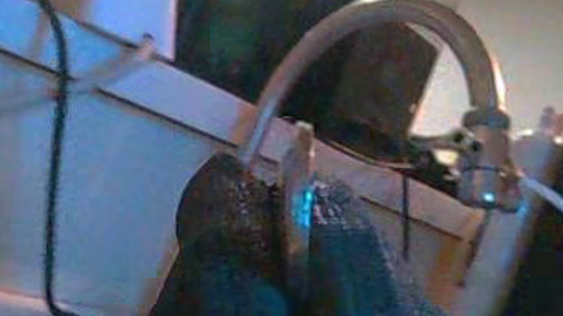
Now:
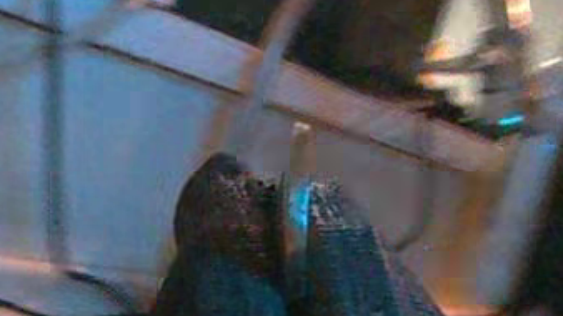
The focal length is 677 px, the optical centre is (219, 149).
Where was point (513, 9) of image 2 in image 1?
[495, 93]
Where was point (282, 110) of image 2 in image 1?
[273, 162]
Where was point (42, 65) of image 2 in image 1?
[49, 109]
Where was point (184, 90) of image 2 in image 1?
[179, 139]
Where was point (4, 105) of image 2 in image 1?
[6, 143]
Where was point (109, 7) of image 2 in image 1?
[115, 58]
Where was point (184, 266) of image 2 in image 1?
on the gripper
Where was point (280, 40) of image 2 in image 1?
[275, 98]
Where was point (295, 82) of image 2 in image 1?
[286, 137]
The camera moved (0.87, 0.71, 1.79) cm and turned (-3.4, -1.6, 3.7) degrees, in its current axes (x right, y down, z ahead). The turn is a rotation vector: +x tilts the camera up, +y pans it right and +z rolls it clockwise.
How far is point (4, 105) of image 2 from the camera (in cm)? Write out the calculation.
In image 1: (6, 143)
Lens distortion: small
Without the rotation = (6, 143) rotated by (3.4, 1.6, -3.7) degrees = (25, 116)
Disparity in x = 25 - 4 = 21 px
Pixels from centre = 25 - 219 = -194 px
Depth = (focal length × move right - pixels from centre × move ahead) / disparity = (677 × 0.87 - (-194) × 1.79) / 21 = (588.99 - (-347.26)) / 21 = 936.25 / 21 = 44.6 cm
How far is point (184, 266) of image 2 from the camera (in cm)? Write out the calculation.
In image 1: it moves with the camera, so can't triangulate
Depth by eye ≈ 7.2 cm
